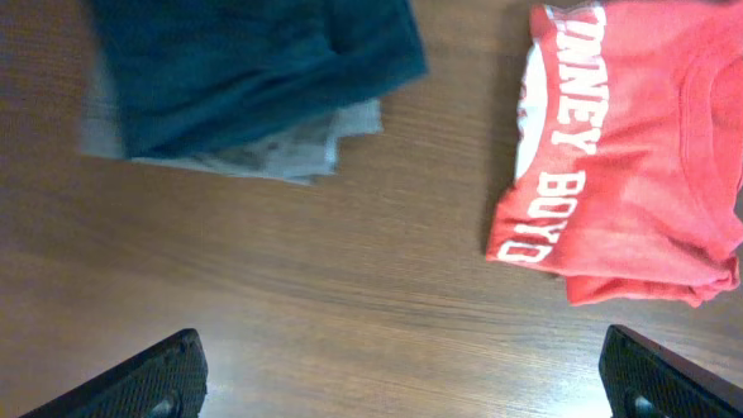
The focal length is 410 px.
Query: Would the fingertips overshoot the level of the fabric at (617, 219) were the gripper moved 0.39 metres forward along its axis? True or false?
Result: true
Query: Assuming the gripper stays put, which way should the fabric at (617, 219) be moved to align with it? Answer left or right.
Result: left
